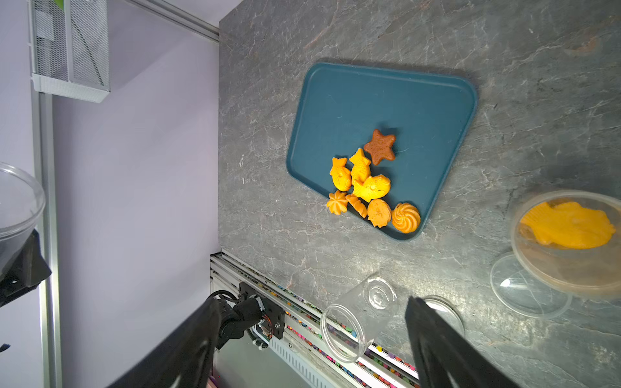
<question>So how far away from us is the teal tray at pixel (386,101) in this picture? Give it in cm. Format: JSON</question>
<answer>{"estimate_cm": 34.1}</answer>
<question>dist the spot at (553,361) to the teal tray at pixel (386,101)? Give it in cm. Format: JSON</question>
<answer>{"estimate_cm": 35.0}</answer>
<question>Is the spot at (208,77) at a shallower depth than the spot at (60,123)? Format: JSON</question>
<answer>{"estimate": false}</answer>
